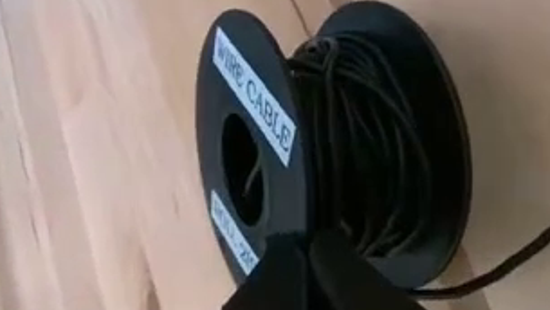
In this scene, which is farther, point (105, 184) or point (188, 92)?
point (105, 184)

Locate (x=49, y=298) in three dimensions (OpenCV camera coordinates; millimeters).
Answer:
(-121, 77, 309)

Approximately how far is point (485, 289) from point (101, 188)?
0.18 metres

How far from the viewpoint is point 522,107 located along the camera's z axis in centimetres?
12.8

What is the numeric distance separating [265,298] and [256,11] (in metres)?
0.13

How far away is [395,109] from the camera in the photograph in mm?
125

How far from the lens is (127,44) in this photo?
24.4 centimetres

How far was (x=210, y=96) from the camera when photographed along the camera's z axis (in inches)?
5.60

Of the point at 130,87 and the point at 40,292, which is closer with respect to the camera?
the point at 130,87

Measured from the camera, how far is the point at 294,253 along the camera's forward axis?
0.302ft

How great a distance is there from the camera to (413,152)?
12.3cm

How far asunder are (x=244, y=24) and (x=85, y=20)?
0.561 ft

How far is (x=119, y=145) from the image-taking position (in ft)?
0.82

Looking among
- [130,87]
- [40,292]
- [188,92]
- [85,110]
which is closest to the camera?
[188,92]

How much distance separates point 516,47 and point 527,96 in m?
0.01

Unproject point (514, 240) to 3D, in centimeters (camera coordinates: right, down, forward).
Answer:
(5.3, 1.9, 13.0)

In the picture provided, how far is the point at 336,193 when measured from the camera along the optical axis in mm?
118
